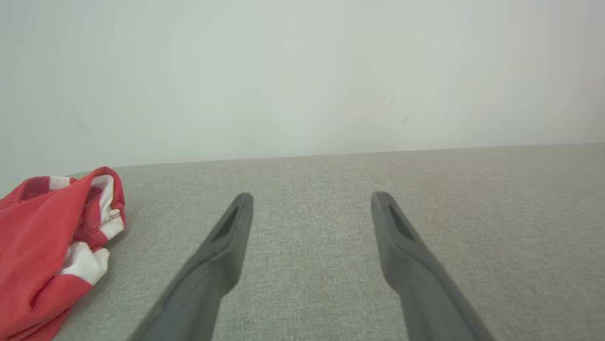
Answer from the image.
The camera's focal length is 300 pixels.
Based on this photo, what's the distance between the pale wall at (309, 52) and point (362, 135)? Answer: They're about 17.6 cm apart.
